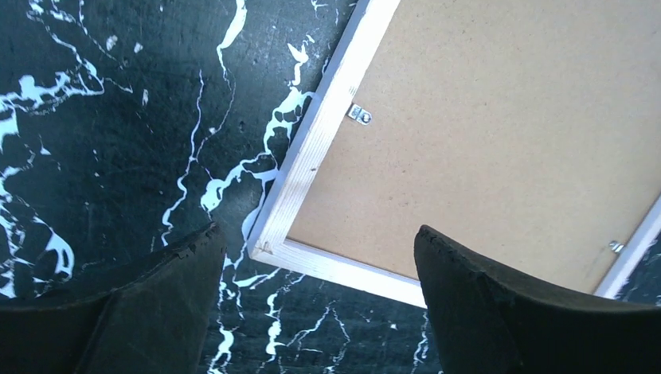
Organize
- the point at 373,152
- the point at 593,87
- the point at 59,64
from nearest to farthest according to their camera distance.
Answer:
the point at 59,64 → the point at 373,152 → the point at 593,87

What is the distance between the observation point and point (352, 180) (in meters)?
0.218

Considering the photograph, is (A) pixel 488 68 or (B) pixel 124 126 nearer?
(B) pixel 124 126

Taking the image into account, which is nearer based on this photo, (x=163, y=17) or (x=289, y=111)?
(x=163, y=17)

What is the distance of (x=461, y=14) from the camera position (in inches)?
8.25

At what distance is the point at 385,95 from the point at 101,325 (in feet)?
0.604

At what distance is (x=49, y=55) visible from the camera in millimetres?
160

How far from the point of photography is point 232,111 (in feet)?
0.630

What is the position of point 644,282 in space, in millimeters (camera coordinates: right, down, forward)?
(314, 95, 345)

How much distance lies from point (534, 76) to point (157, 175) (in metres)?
0.249

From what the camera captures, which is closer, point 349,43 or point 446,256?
point 446,256

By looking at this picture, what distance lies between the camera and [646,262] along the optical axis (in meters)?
0.334

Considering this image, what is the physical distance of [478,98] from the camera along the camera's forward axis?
0.748 ft

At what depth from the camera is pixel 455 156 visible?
236 millimetres

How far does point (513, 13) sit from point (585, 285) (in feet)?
0.844

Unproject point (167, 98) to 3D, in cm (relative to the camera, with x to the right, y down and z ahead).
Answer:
(-8.6, -4.7, 18.0)

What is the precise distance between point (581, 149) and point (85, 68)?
0.331 meters

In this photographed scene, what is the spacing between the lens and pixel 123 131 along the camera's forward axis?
7.04 inches

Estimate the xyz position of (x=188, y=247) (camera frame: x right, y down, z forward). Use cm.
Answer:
(-4.6, 2.0, 11.0)

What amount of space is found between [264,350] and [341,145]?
0.159 m

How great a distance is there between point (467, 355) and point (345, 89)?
143mm

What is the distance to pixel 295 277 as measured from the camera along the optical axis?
237 millimetres

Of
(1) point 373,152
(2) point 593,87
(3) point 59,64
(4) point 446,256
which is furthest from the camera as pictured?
(2) point 593,87
